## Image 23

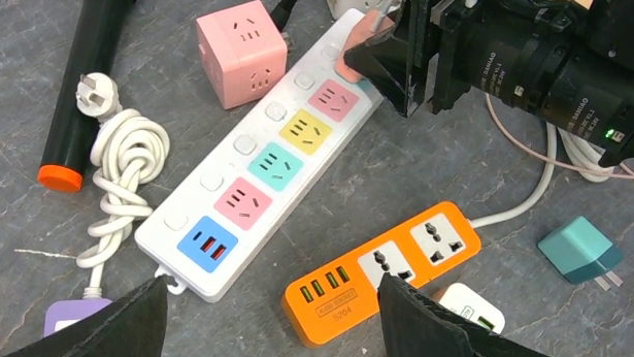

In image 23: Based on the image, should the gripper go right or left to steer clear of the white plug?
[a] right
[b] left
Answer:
[a]
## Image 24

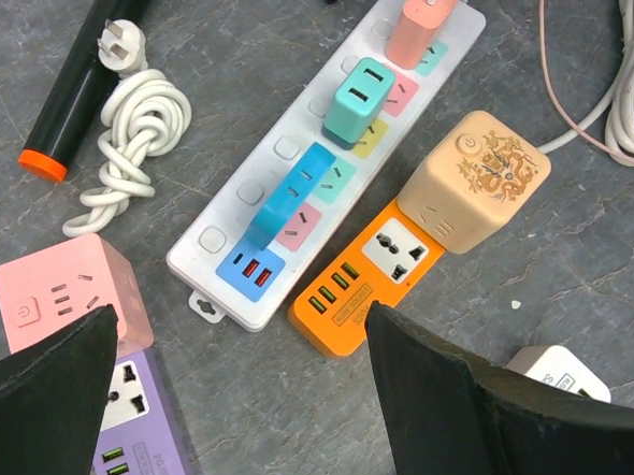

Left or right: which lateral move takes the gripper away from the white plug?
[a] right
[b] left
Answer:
[a]
